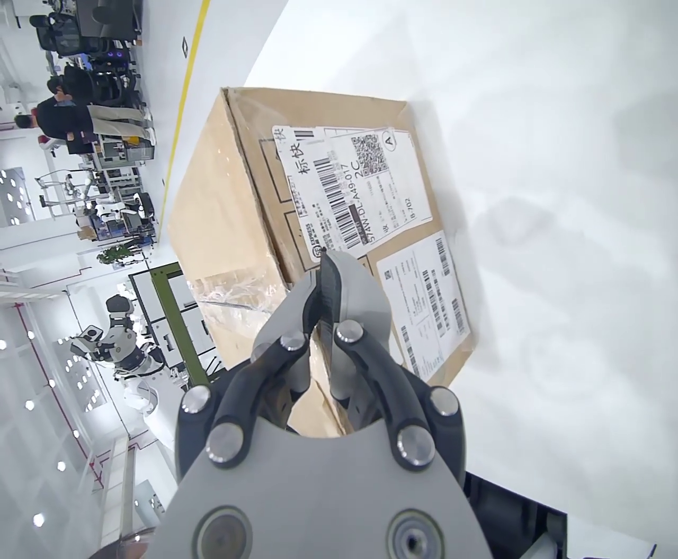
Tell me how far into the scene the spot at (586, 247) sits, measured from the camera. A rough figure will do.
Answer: 0.15 metres
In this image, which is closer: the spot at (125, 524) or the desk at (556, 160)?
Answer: the desk at (556, 160)
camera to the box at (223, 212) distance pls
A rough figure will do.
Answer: 0.16 metres
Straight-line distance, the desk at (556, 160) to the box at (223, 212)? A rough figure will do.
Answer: 0.22 metres
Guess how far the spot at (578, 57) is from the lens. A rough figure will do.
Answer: 0.12 metres
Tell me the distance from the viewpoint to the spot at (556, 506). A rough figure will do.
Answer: 0.22 metres
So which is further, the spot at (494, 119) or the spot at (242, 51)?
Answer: the spot at (242, 51)
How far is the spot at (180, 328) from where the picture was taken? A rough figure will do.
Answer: 1.04 metres
